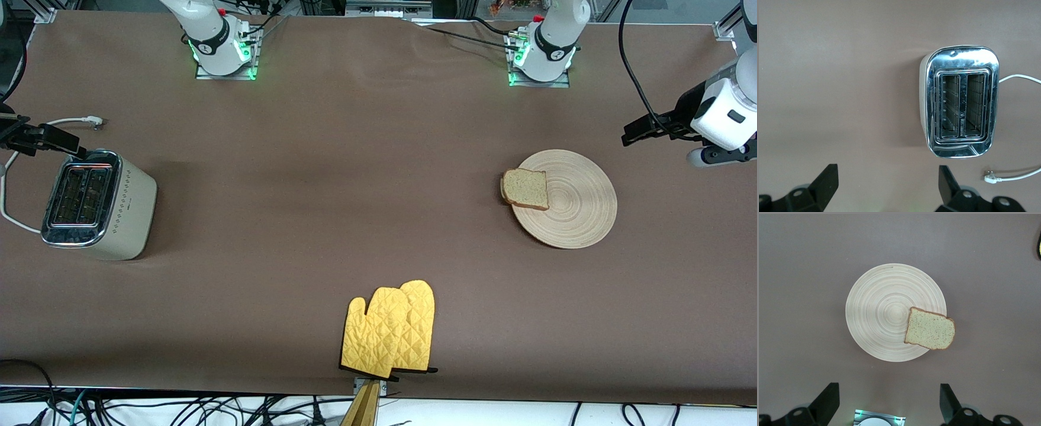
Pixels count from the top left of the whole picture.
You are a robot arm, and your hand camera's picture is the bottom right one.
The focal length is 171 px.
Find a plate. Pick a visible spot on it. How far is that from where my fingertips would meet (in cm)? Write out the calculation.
Where the fingertips would meet: at (890, 386), depth ≈ 16.4 cm
Plate: at (878, 311), depth ≈ 53.7 cm
Forward = object depth - fingertip depth = 53.7 - 16.4 = 37.3 cm
Right of the fingertips ≈ -6.1 cm
Down from the fingertips ≈ -9.4 cm
Distance = sqrt(forward^2 + right^2 + down^2) = sqrt(37.3^2 + (-6.1)^2 + (-9.4)^2) = 38.9 cm
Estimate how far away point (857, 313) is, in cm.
52.3
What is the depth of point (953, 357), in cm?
58.7
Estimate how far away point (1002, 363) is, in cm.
59.0
